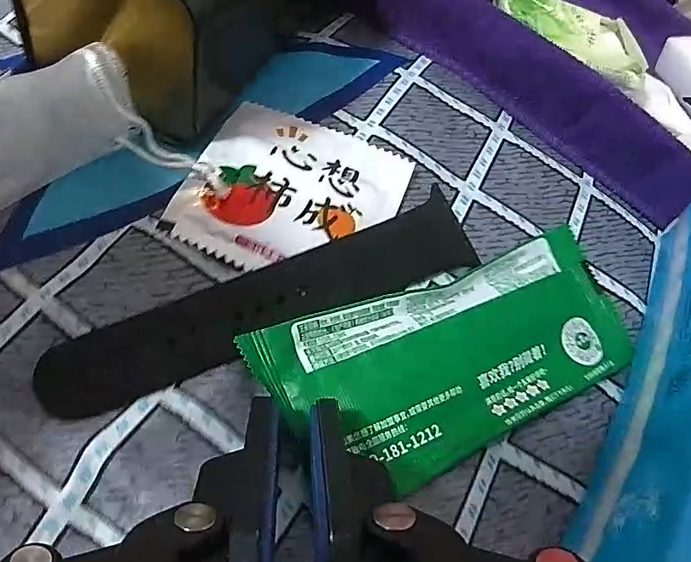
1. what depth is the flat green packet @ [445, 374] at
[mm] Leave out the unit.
141
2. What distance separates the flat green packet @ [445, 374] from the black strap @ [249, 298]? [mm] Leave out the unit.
57
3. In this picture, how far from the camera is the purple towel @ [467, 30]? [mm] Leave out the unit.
196
